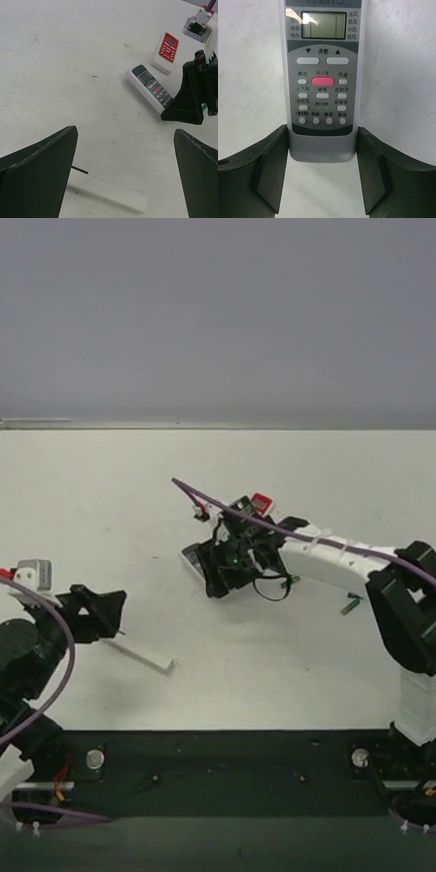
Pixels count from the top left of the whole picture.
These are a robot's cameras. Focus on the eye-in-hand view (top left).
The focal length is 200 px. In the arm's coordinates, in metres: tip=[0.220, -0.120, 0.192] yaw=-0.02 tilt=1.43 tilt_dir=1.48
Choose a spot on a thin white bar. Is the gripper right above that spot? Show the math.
Thin white bar: at (107, 193)
Spot straight below the gripper: (75, 172)
Offset right in the picture ~ 0.048 m
Offset up in the picture ~ -0.022 m
Picture right, in the arm's axes = (cos(yaw), sin(yaw)) = (cos(-0.02), sin(-0.02)) = (1.000, -0.020)
Picture up, in the arm's axes = (-sin(yaw), cos(yaw)) = (0.020, 1.000)
Move = offset right * picture right + offset up * picture up = 0.048 * (1.000, -0.020) + (-0.022) * (0.020, 1.000) = (0.048, -0.023) m
Target = tip + move = (0.220, -0.120) + (0.048, -0.023) = (0.268, -0.143) m
Length of the move = sqrt(0.048**2 + (-0.023)**2) = 0.053 m
Lined up (within 0.02 m)? 0.053 >= 0.02, so no
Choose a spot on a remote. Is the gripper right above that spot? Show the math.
Remote: at (150, 88)
Spot straight below the gripper: (75, 172)
Offset right in the picture ~ 0.113 m
Offset up in the picture ~ 0.165 m
Picture right, in the arm's axes = (cos(yaw), sin(yaw)) = (cos(-0.02), sin(-0.02)) = (1.000, -0.020)
Picture up, in the arm's axes = (-sin(yaw), cos(yaw)) = (0.020, 1.000)
Move = offset right * picture right + offset up * picture up = 0.113 * (1.000, -0.020) + 0.165 * (0.020, 1.000) = (0.116, 0.163) m
Target = tip + move = (0.220, -0.120) + (0.116, 0.163) = (0.336, 0.043) m
Length of the move = sqrt(0.116**2 + 0.163**2) = 0.200 m
Lined up (within 0.02 m)? 0.200 >= 0.02, so no
